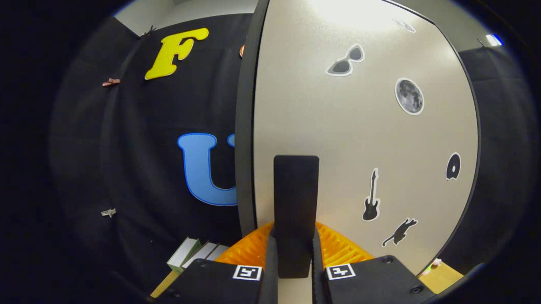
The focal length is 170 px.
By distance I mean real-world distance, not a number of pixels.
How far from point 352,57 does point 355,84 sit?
1.27 inches

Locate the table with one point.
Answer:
(443,275)

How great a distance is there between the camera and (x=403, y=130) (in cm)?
11.7

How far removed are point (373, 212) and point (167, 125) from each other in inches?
26.76

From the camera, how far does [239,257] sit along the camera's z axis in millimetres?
87

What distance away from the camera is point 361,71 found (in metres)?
0.12

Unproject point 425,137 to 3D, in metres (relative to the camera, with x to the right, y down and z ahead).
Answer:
(0.153, -0.017, 0.115)

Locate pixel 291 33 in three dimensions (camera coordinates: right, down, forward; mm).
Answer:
(14, -126, 119)

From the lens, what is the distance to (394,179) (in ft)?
0.40

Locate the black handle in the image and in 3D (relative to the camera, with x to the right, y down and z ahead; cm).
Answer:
[295,206], at (1.5, 3.9, 10.0)

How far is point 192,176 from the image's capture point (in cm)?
57.3

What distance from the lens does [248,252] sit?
9.3cm

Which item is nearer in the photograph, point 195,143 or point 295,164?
point 295,164

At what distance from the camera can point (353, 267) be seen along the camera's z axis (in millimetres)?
57

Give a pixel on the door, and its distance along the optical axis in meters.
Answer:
[353, 129], 0.123 meters

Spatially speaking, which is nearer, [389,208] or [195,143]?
[389,208]

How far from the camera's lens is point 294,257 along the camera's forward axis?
0.10 metres

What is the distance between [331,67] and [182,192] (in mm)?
675

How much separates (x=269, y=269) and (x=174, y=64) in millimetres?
757

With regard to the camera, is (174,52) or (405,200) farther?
(174,52)
